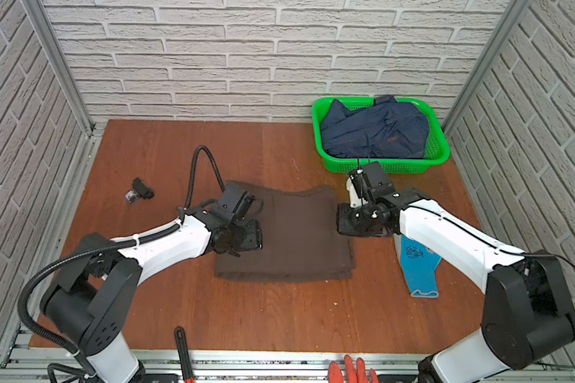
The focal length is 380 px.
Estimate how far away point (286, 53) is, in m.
1.087
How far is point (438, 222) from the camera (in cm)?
57.7
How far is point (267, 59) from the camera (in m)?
1.096
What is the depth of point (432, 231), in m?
0.581
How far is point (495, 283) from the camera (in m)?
0.461
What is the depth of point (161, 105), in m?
1.233
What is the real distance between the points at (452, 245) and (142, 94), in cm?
97.2
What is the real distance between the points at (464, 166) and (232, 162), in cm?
74.9
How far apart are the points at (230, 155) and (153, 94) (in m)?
0.307
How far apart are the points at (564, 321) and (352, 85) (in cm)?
84.0
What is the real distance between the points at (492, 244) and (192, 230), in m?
0.436
